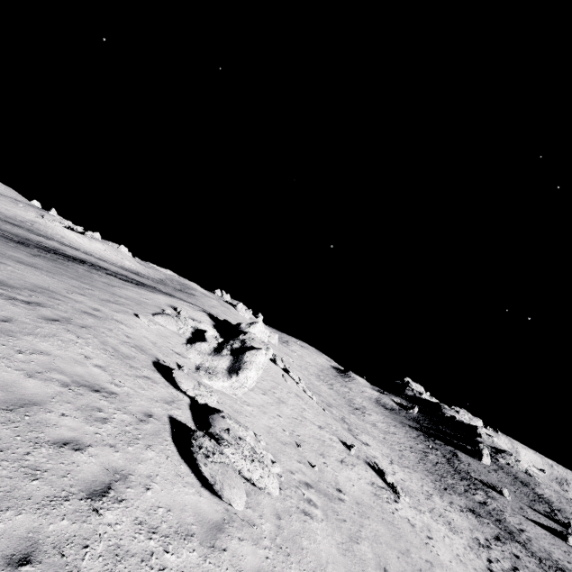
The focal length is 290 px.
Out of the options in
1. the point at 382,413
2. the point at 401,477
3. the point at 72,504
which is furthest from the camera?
the point at 382,413

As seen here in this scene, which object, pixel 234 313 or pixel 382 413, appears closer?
pixel 234 313

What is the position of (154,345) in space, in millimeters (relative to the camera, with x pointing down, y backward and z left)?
(2453, -11781, 5375)

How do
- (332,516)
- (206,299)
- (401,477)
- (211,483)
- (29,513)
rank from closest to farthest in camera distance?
1. (29,513)
2. (211,483)
3. (332,516)
4. (401,477)
5. (206,299)

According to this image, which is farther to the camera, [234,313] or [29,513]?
[234,313]

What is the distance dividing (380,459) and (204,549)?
27.7 metres

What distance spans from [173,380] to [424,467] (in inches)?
1802

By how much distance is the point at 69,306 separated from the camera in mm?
10002

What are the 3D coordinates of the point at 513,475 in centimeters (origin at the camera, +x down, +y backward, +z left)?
(3900, -5904, -4685)

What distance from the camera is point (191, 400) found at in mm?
9734

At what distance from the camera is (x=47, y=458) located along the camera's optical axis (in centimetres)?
442

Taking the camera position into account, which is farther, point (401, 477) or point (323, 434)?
point (401, 477)

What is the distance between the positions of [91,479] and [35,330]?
470 centimetres

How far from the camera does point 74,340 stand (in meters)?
7.95

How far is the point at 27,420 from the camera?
4.85 metres

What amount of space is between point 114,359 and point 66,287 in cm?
536

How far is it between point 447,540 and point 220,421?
1787cm

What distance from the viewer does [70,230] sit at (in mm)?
44082

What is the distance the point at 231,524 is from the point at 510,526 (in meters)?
44.4

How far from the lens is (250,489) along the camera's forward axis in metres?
7.57

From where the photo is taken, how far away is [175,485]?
566 centimetres

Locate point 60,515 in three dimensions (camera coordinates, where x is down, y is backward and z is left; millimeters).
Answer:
(3025, -3781, 2959)

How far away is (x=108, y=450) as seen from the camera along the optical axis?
5.33 meters
